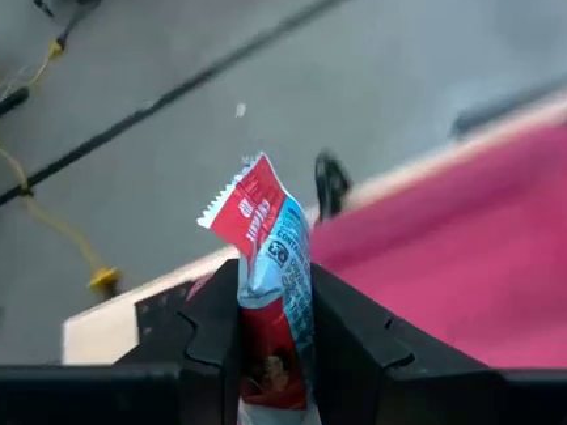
### 0.8 meters: is the spot at pixel (351, 38) farther than that from the camera? Return a boolean.
True

### Please tell me the depth of the spot at pixel (373, 373) as seen from the camera.
The depth is 0.06 meters.

### From this vantage point, how far off is the spot at pixel (186, 106)?
Roughly 1.63 meters from the viewpoint.

### Give the depth of the spot at pixel (182, 377) relative to the camera.
The camera is 0.04 meters from the spot at pixel (182, 377).

### Give the 3D distance separating the spot at pixel (373, 373) and the spot at pixel (182, 377).
My estimate is 0.03 meters.

### Looking at this photo, what's the depth of the spot at pixel (134, 110)?
1.76 meters.

### depth from camera for the spot at pixel (498, 301)
Roughly 0.28 meters from the viewpoint.

### Checking: how far is the spot at pixel (439, 103) from my camera right now?
1.24 meters or so.

